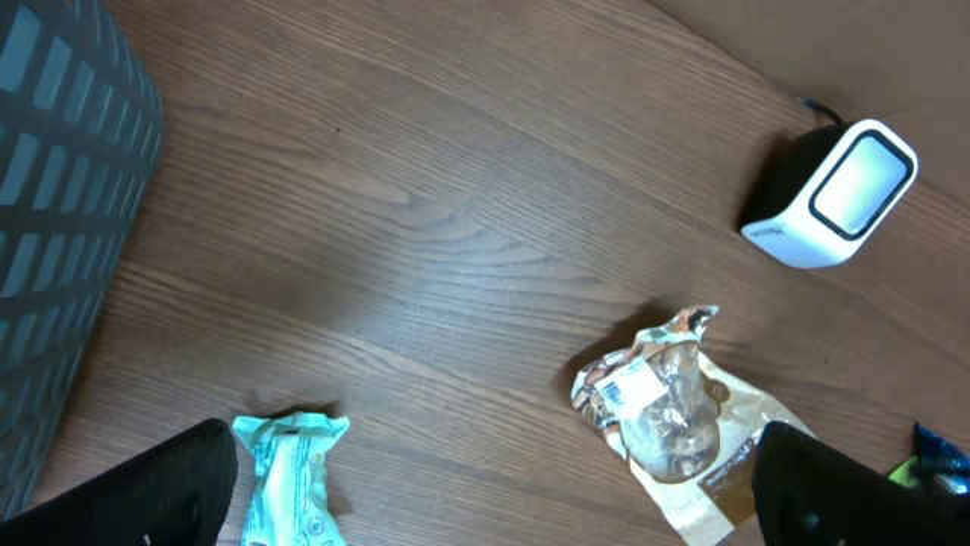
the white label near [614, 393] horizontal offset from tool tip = 110 mm to the right
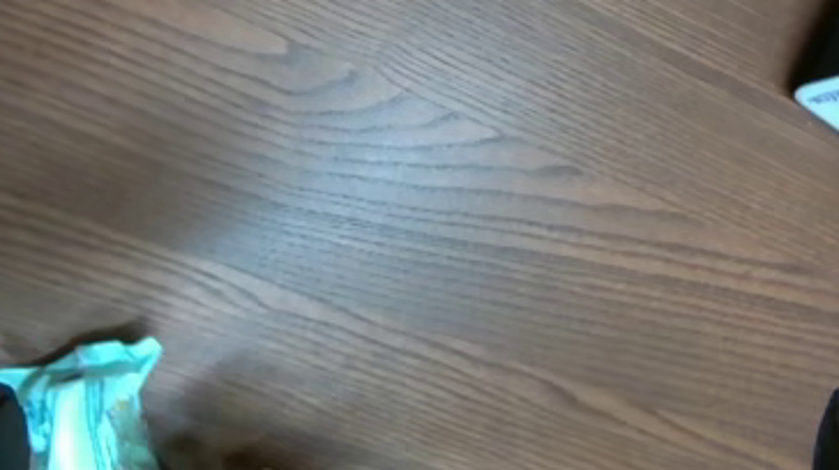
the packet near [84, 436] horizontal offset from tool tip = 148 mm to the left
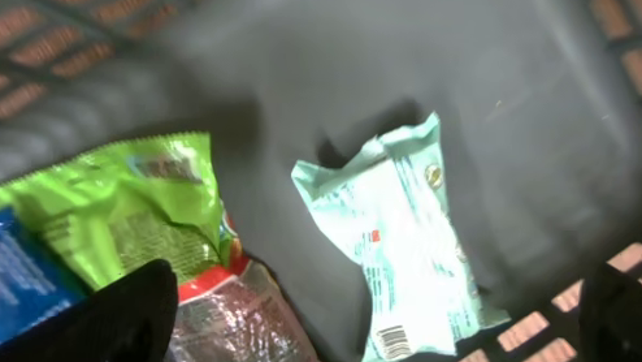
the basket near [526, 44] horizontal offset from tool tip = 88 mm to the right
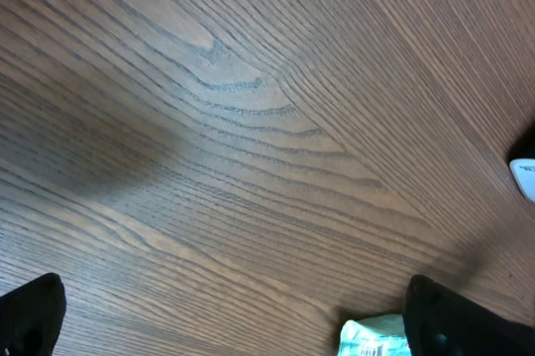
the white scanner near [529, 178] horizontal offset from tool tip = 306 mm to the right
